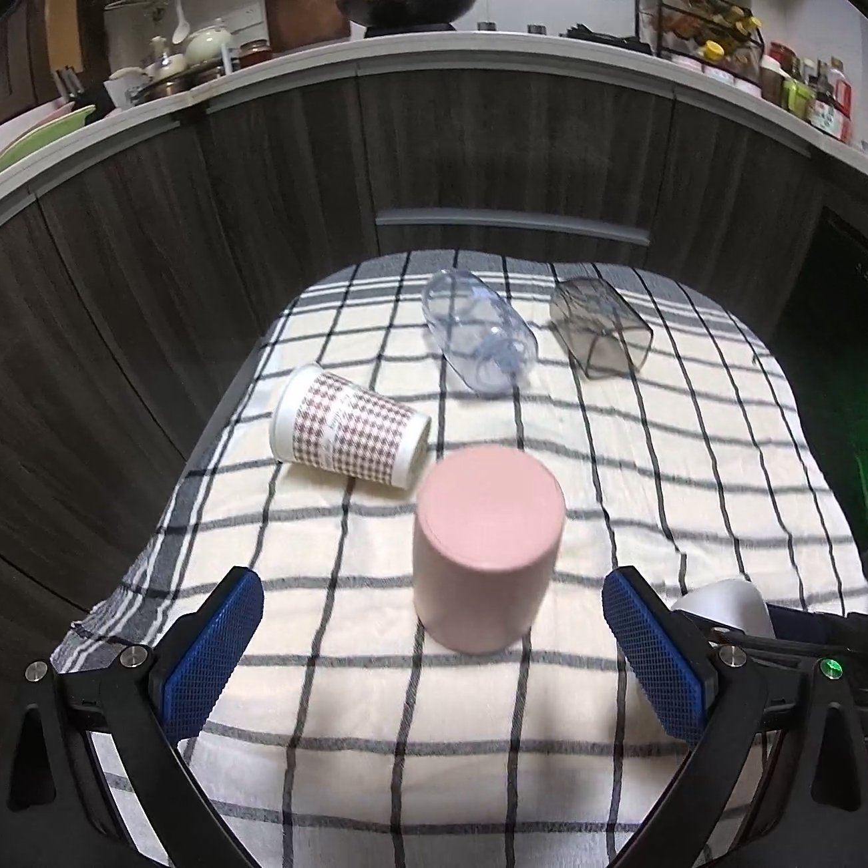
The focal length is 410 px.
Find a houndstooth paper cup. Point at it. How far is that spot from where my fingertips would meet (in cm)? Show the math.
Where the fingertips would meet: at (431, 560), depth ≈ 13.1 cm
Houndstooth paper cup: at (328, 423), depth ≈ 24.7 cm
Ahead = object depth - fingertip depth = 24.7 - 13.1 = 11.6 cm
Right of the fingertips ≈ -6.4 cm
Down from the fingertips ≈ -5.3 cm
Distance = sqrt(ahead^2 + right^2 + down^2) = sqrt(11.6^2 + (-6.4)^2 + (-5.3)^2) = 14.3 cm
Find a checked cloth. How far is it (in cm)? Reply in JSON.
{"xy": [354, 742], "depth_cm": 17.8}
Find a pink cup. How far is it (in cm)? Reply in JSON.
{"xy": [491, 505], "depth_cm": 15.1}
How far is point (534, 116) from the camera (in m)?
0.544
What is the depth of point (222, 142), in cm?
60.8
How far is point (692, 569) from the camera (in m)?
0.229
